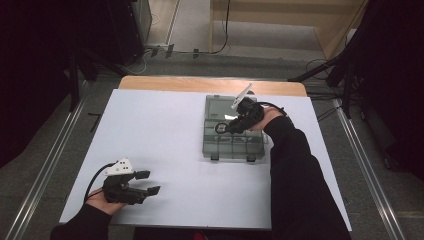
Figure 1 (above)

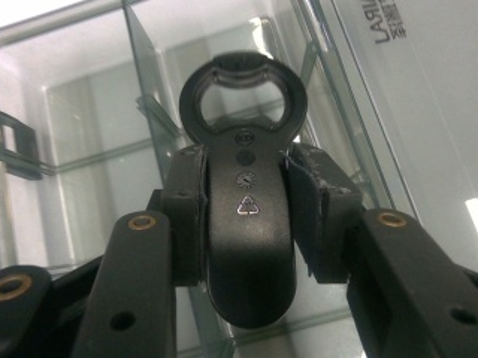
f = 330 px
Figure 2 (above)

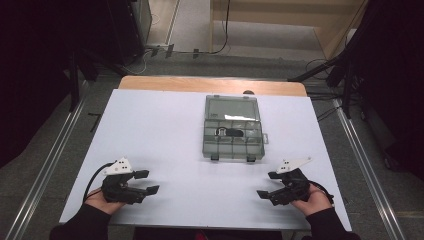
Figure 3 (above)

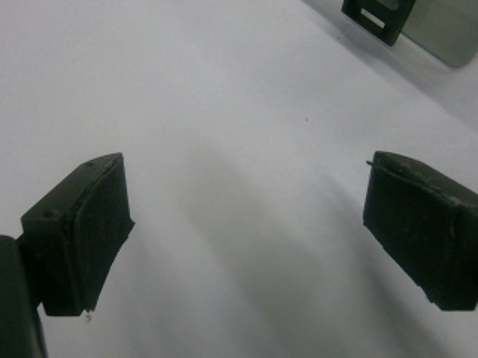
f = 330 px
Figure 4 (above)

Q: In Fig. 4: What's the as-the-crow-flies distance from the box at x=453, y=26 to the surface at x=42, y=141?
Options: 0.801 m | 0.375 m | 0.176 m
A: 0.176 m
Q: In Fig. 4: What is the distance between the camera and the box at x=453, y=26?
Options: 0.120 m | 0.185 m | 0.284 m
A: 0.120 m
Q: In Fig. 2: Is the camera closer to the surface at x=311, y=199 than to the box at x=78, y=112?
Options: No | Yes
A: Yes
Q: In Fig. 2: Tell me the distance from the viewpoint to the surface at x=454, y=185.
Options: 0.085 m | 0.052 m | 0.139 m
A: 0.139 m
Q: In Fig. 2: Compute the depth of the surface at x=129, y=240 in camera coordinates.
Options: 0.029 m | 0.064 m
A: 0.064 m
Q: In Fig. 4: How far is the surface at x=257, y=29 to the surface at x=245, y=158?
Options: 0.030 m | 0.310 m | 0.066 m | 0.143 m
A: 0.066 m
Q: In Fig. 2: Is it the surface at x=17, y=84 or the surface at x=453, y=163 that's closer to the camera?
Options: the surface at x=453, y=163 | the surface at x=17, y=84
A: the surface at x=453, y=163
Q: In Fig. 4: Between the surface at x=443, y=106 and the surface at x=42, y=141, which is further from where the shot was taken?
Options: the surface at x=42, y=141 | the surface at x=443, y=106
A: the surface at x=42, y=141
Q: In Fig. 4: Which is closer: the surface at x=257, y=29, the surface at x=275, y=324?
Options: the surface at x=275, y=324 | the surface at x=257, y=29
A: the surface at x=275, y=324
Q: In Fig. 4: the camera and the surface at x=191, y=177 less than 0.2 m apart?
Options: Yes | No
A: Yes
